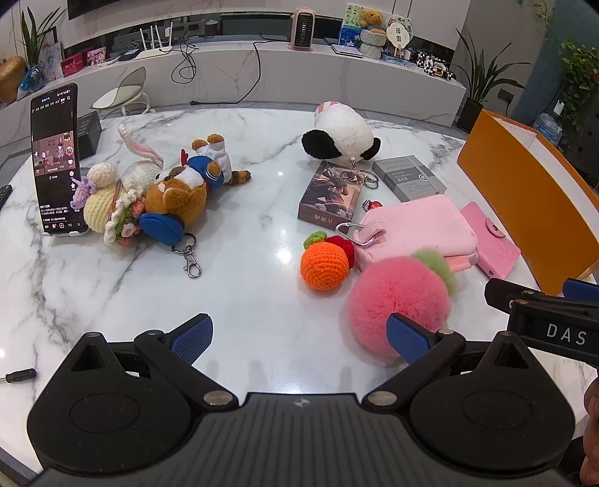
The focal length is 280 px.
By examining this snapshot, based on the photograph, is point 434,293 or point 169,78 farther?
point 169,78

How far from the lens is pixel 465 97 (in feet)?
4.762

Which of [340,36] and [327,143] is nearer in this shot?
[327,143]

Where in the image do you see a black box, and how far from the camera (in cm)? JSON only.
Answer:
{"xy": [88, 133], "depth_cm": 31.7}

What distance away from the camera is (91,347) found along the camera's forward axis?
0.072 m

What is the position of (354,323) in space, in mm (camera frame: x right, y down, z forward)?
(41, 56, 207)

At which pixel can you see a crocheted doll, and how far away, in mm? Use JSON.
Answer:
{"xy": [109, 202], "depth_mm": 216}

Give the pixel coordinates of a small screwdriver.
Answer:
[17, 375]

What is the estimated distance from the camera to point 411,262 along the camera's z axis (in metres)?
0.201

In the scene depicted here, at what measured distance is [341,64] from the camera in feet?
3.881

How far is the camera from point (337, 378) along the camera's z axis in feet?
0.677

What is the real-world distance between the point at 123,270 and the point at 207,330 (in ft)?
0.581

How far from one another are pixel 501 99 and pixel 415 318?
2.341m

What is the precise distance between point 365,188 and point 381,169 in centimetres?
4.0

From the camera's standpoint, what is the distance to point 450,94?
1292 millimetres

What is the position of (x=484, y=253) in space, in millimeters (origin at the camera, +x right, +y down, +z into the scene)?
(219, 4, 282)

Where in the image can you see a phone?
(56,161)

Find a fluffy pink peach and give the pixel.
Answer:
(399, 305)

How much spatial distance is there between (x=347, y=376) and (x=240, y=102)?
145.0 centimetres

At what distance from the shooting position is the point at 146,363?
7.9 cm

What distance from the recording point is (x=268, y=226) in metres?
0.293

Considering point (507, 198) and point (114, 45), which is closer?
point (507, 198)

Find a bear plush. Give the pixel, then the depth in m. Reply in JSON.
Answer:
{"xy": [180, 197], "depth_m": 0.228}
